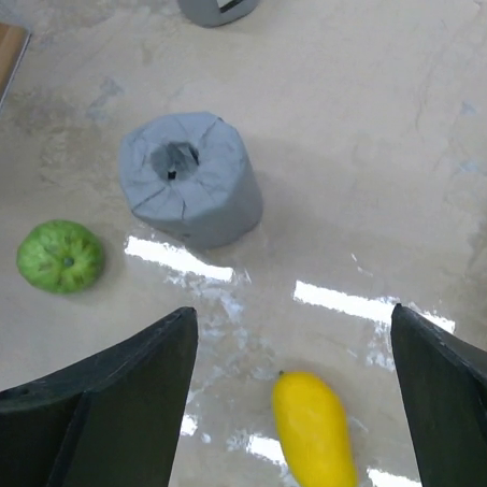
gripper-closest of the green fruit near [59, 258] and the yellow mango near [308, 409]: the yellow mango
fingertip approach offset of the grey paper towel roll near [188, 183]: 19.3 centimeters
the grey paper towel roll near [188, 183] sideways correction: 8.8 centimeters to the left
